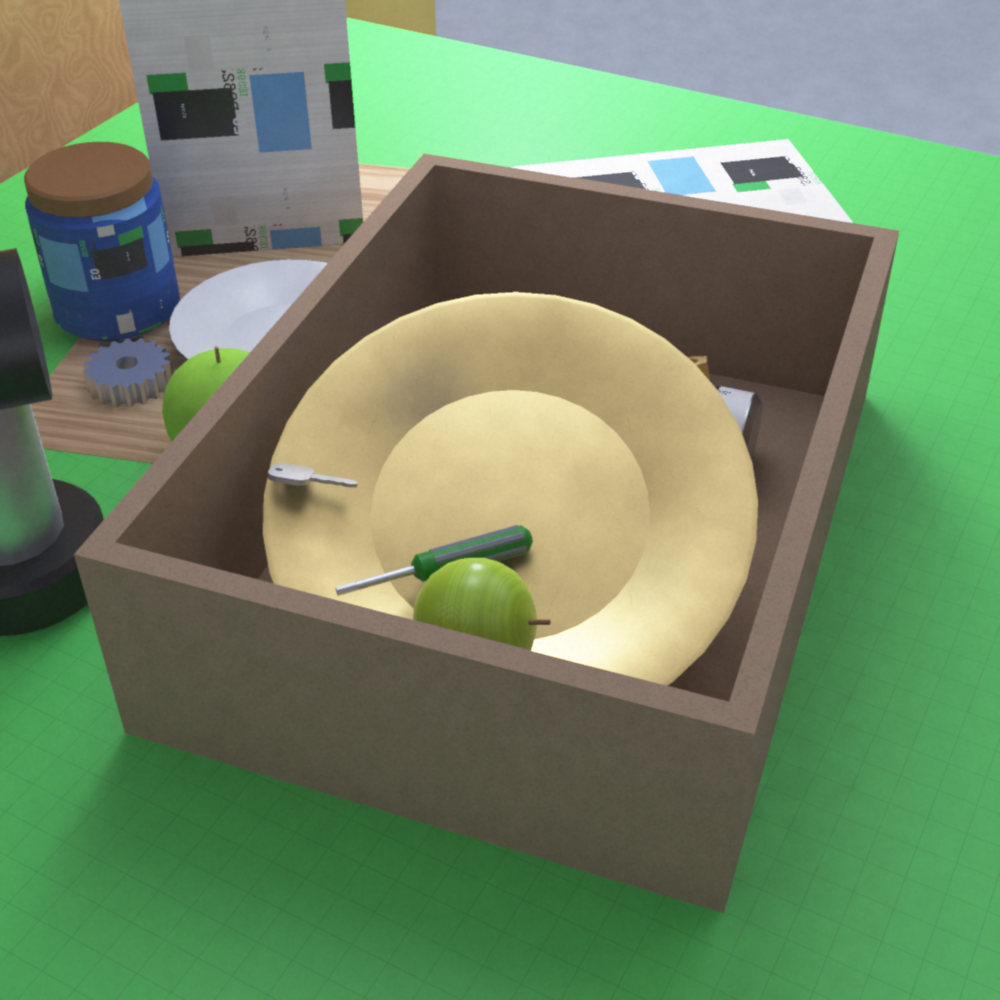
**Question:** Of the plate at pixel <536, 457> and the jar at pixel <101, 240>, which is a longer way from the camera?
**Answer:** The jar

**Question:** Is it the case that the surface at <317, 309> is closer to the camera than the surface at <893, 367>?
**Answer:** Yep

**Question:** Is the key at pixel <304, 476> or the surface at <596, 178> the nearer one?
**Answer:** The key at pixel <304, 476>

